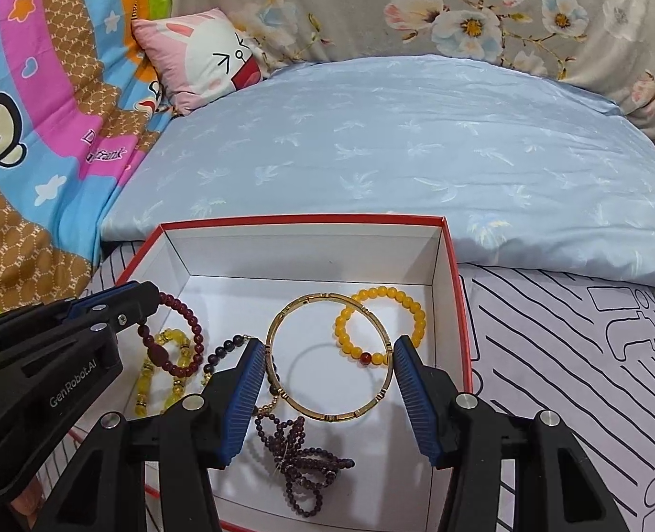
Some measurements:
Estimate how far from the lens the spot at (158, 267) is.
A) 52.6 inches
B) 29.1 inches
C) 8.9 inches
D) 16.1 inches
C
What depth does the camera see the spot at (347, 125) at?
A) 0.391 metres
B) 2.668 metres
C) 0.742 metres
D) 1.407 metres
A
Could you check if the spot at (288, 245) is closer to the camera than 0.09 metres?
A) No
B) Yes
A
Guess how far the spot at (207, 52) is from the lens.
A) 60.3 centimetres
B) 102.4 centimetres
A
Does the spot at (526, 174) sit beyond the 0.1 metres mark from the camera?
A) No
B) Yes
B
